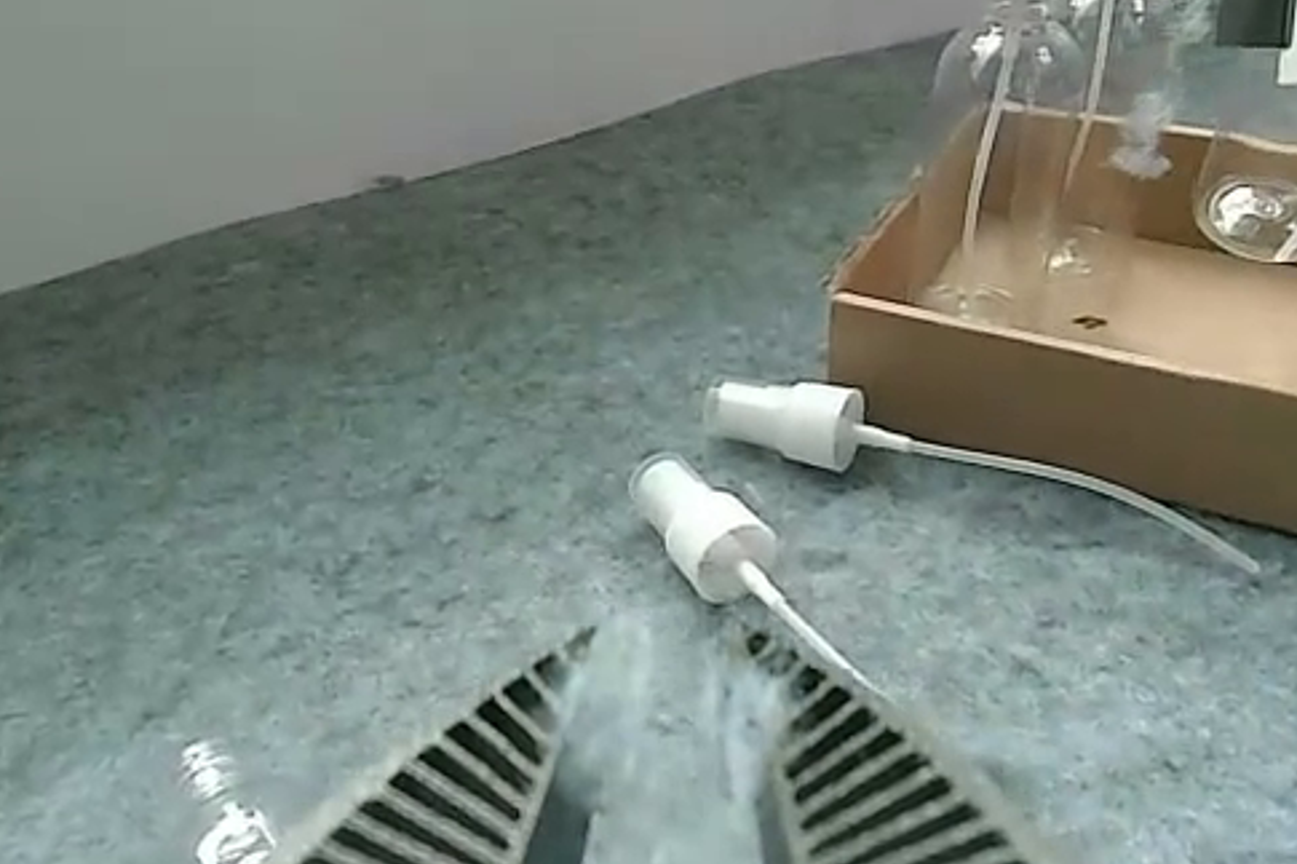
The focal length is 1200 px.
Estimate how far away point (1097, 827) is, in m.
0.241
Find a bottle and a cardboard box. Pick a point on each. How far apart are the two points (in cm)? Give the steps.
Bottle: pixel (1012, 78), depth ≈ 33.4 cm
Cardboard box: pixel (1290, 399), depth ≈ 28.5 cm
Offset across the image ≈ 10.4 cm
Depth offset = 33.4 - 28.5 = 4.9 cm
Total distance = sqrt(offset across the image^2 + depth offset^2) = sqrt(10.4^2 + 4.9^2) = 11.5 cm
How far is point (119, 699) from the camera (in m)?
0.277
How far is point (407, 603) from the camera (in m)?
0.298
